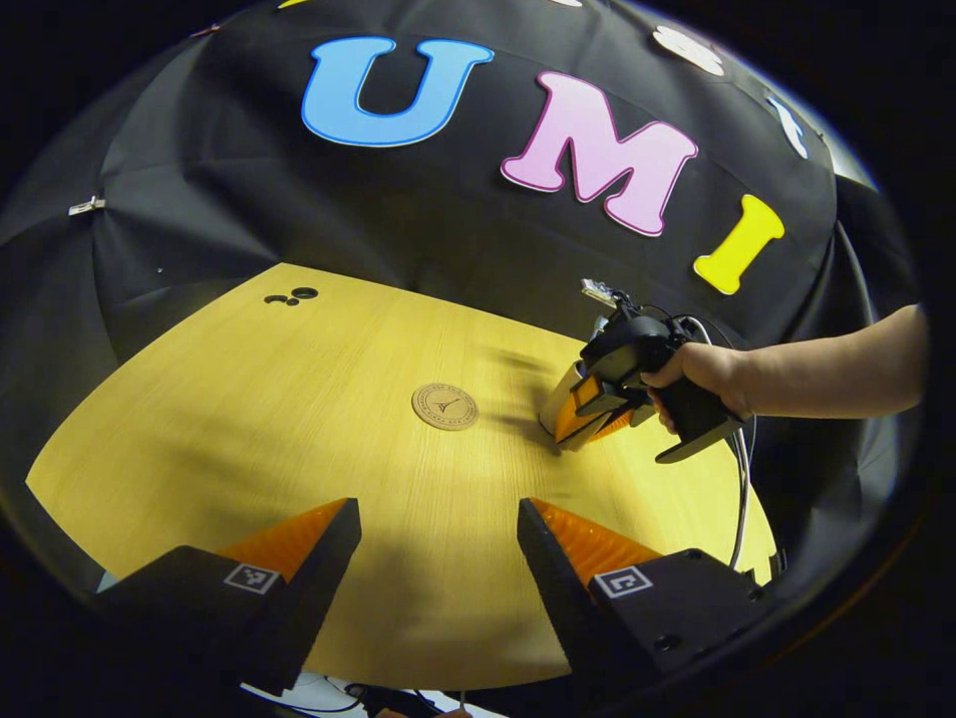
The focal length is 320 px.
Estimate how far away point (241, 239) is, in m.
0.543
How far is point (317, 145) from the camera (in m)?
0.419
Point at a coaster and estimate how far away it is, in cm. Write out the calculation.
Pixel: (445, 406)
Opposite edges: (413, 396), (476, 417)
Size in pixels = √((476 - 413)² + (417 - 396)²) = 66 px
True size ≈ 9.0 cm
Distance from the camera = focal length · true size / size in pixels = 320 · 9.0 / 66 = 43.6 cm
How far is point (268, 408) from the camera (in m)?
0.326
